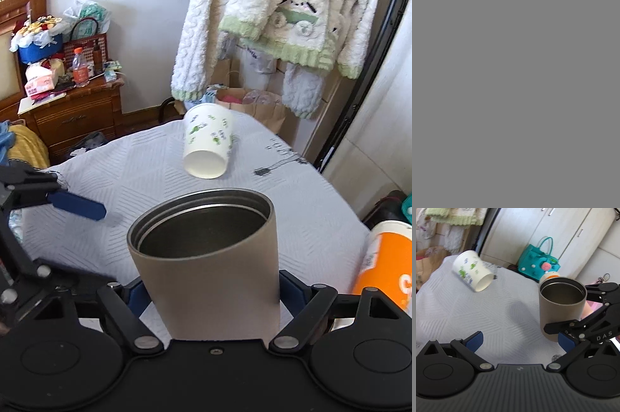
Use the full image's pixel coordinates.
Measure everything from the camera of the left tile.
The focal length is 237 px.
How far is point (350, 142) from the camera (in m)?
0.779
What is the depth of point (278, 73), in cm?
102.2
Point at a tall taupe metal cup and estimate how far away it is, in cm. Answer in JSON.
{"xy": [209, 263], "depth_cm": 8.3}
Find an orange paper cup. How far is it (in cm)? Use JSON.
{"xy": [390, 260], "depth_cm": 19.5}
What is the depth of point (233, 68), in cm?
121.2
